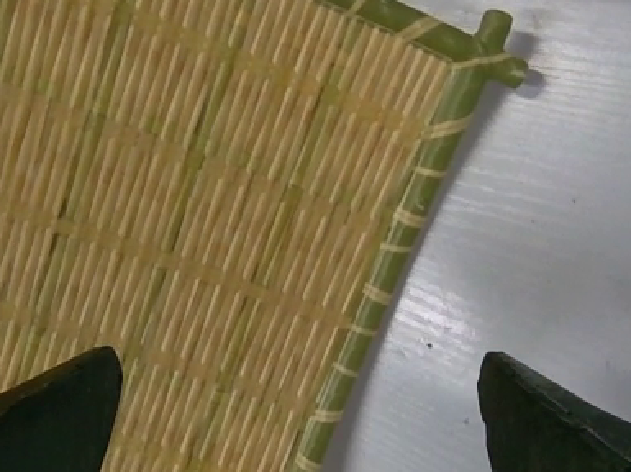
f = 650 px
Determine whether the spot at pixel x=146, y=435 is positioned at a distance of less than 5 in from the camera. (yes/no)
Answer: no
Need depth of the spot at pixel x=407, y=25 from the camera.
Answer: 21.4 cm
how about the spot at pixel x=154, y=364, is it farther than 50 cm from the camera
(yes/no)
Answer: no
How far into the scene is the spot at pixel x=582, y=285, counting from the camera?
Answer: 19.7 cm
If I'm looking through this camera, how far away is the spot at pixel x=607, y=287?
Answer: 19.3 cm
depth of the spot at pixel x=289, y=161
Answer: 22.5 cm
